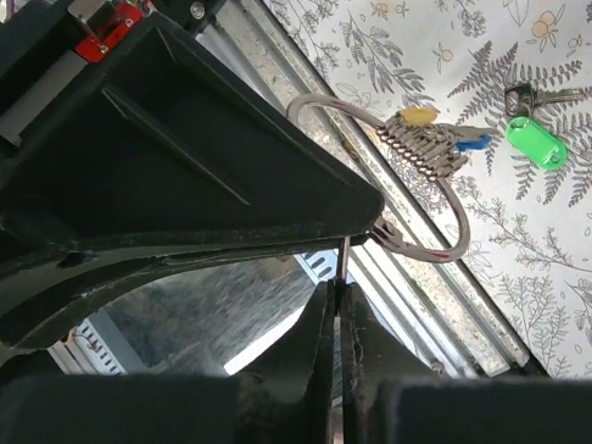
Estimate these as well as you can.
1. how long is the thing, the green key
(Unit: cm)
It measures roughly 4.8 cm.
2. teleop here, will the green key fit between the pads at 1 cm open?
no
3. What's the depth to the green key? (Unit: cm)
The camera is 35.0 cm from the green key.
